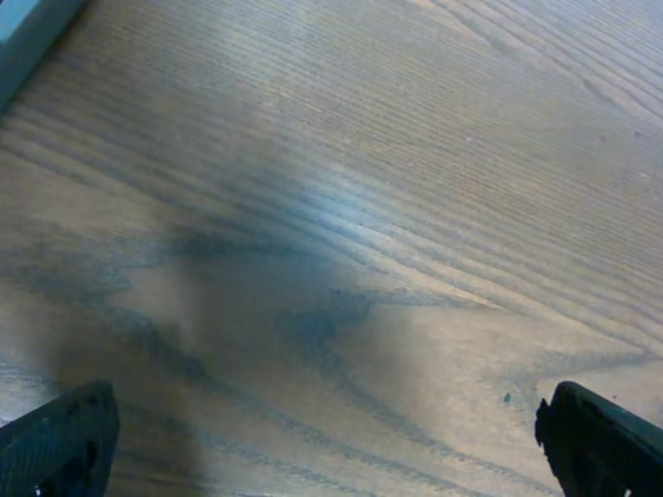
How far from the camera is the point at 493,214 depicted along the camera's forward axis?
0.246 m

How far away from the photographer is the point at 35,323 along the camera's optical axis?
0.154 m

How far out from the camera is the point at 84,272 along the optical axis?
0.165 m

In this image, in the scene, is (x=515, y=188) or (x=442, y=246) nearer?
(x=442, y=246)

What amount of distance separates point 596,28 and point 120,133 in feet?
1.165

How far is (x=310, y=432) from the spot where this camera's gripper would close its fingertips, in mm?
90

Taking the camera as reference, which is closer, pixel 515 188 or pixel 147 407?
pixel 147 407

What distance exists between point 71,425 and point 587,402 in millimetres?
94

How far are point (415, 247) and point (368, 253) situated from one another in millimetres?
26

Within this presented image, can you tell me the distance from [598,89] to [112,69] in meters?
0.316

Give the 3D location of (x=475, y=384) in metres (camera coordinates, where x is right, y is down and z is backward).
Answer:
(0.067, 0.063, -0.209)

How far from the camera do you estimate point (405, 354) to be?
0.659 ft

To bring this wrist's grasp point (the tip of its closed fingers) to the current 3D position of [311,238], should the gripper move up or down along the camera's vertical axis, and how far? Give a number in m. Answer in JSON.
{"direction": "up", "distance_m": 0.039}

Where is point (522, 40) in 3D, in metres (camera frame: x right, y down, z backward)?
(0.131, -0.142, -0.306)

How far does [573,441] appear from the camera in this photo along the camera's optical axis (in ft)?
0.265

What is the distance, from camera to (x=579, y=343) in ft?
0.786

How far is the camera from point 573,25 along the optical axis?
336 millimetres

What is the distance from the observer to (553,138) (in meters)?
0.284

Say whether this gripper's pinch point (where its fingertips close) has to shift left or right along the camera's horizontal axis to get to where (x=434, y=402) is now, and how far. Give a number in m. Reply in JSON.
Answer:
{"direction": "right", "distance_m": 0.047}

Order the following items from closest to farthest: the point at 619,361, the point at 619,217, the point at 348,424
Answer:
1. the point at 348,424
2. the point at 619,361
3. the point at 619,217

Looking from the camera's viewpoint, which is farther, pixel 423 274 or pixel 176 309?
pixel 423 274

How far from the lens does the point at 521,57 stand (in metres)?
0.299

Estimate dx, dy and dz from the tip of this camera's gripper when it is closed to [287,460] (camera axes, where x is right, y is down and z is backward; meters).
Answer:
(-0.015, 0.047, -0.074)

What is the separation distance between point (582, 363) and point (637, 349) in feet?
0.148

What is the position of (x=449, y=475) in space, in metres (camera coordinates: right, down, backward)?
(0.050, 0.097, -0.191)

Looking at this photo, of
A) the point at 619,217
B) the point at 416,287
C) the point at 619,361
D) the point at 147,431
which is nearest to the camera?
the point at 147,431

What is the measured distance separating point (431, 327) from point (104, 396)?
151mm
